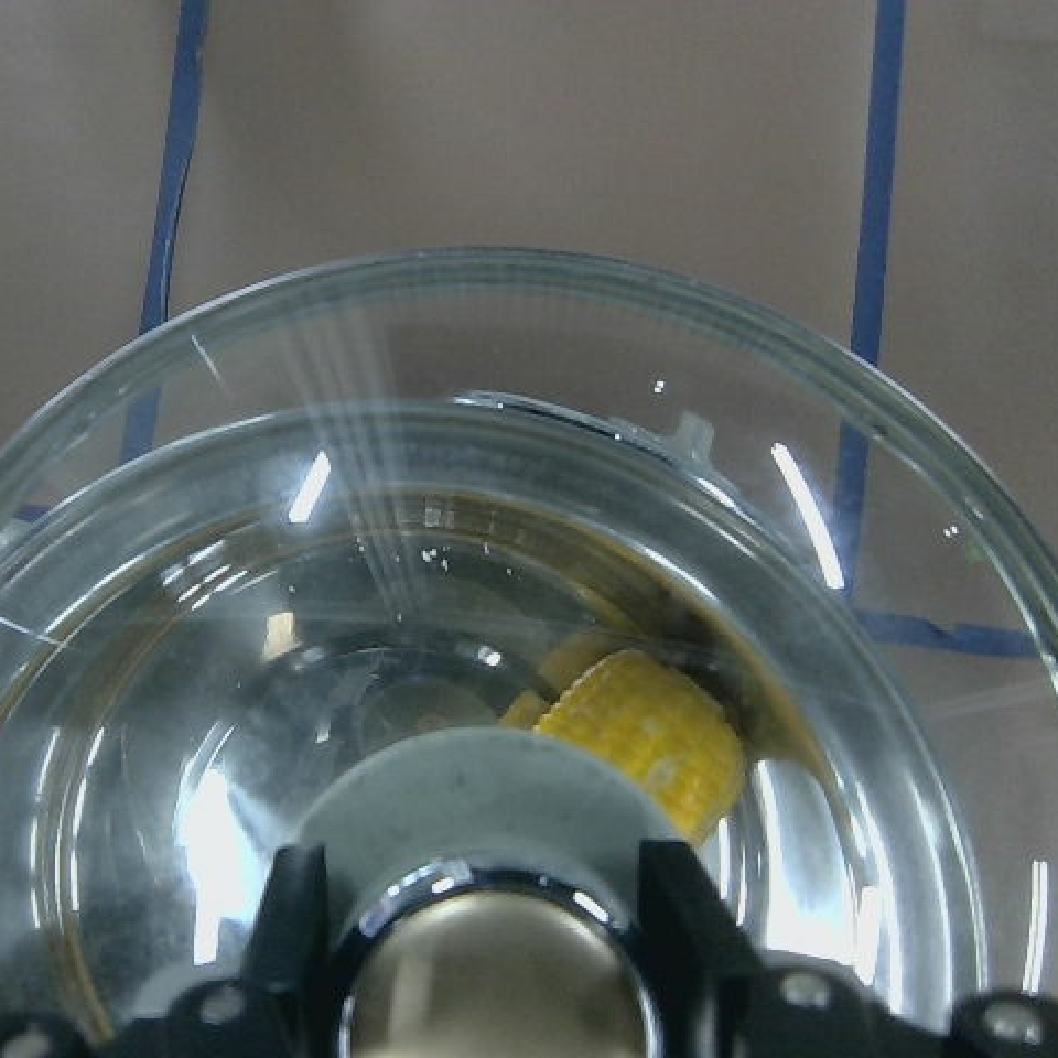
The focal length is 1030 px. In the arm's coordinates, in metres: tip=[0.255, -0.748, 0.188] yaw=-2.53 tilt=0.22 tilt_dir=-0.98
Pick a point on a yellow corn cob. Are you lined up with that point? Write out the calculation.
Yellow corn cob: at (633, 710)
Going straight down, the gripper lands at: (481, 898)
Offset right in the image ≈ 0.045 m
Offset up in the image ≈ 0.022 m
Image right, in the arm's axes = (cos(yaw), sin(yaw)) = (cos(-2.53), sin(-2.53)) = (-0.819, -0.574)
Image up, in the arm's axes = (-sin(yaw), cos(yaw)) = (0.574, -0.819)
Move = offset right × image right + offset up × image up = 0.045 × (-0.819, -0.574) + 0.022 × (0.574, -0.819) = (-0.024, -0.044) m
New position = tip + move = (0.255, -0.748) + (-0.024, -0.044) = (0.231, -0.792) m
Distance to move = √((-0.024)² + (-0.044)²) = 0.050 m
Lined up (within 0.02 m)? 0.050 ≥ 0.02, so no
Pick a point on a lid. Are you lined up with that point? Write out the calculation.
Lid: at (373, 505)
Going straight down, the gripper lands at: (481, 898)
Offset right in the image ≈ -0.017 m
Offset up in the image ≈ 0.071 m
Image right, in the arm's axes = (cos(yaw), sin(yaw)) = (cos(-2.53), sin(-2.53)) = (-0.819, -0.574)
Image up, in the arm's axes = (-sin(yaw), cos(yaw)) = (0.574, -0.819)
Move = offset right × image right + offset up × image up = -0.017 × (-0.819, -0.574) + 0.071 × (0.574, -0.819) = (0.055, -0.048) m
New position = tip + move = (0.255, -0.748) + (0.055, -0.048) = (0.310, -0.796) m
Distance to move = √(0.055² + (-0.048)²) = 0.073 m
Lined up (within 0.02 m)? 0.073 ≥ 0.02, so no
